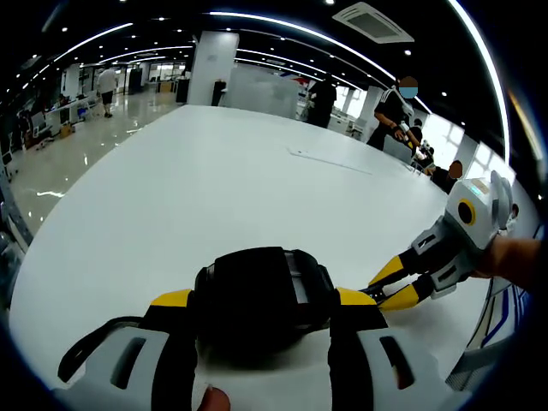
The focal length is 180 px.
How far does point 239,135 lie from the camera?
0.49 m

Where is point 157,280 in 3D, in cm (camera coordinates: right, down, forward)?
(-10.3, 6.6, 13.3)

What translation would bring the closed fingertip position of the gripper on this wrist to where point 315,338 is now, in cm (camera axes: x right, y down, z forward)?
(3.6, 5.7, 1.2)

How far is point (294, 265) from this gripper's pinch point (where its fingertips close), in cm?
4.3

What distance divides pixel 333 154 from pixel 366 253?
0.44 meters

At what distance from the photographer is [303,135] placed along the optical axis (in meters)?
0.69

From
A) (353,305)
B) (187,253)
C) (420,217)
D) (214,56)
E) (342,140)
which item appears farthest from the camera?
(214,56)

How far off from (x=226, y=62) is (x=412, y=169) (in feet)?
14.18

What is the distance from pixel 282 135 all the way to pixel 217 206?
18.29 inches

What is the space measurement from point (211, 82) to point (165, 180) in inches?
176.01

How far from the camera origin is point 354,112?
5.10 metres

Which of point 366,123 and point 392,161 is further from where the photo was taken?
point 366,123

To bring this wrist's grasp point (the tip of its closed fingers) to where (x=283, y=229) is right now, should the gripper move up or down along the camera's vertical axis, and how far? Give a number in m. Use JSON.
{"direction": "up", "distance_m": 0.031}

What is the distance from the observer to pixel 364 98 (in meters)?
4.75

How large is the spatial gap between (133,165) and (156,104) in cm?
526.6

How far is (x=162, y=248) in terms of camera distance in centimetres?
16.1

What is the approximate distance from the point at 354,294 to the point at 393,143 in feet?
5.05

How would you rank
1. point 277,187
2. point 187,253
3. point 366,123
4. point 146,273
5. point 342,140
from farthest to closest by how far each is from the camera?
1. point 366,123
2. point 342,140
3. point 277,187
4. point 187,253
5. point 146,273

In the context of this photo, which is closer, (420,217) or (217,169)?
(217,169)

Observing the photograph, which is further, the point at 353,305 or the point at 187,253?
the point at 187,253

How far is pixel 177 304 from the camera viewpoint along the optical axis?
7.9 centimetres

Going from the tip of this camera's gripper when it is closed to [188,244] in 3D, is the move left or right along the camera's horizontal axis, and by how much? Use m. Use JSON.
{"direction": "left", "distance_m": 0.090}

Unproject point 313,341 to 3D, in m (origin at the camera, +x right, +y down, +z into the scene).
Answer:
(0.038, 0.117, 0.125)

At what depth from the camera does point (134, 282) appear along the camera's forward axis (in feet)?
0.40

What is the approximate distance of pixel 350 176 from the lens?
1.512 ft

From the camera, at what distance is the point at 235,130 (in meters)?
0.53

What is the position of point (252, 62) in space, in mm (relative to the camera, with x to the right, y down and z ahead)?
(-630, -4945, 4695)
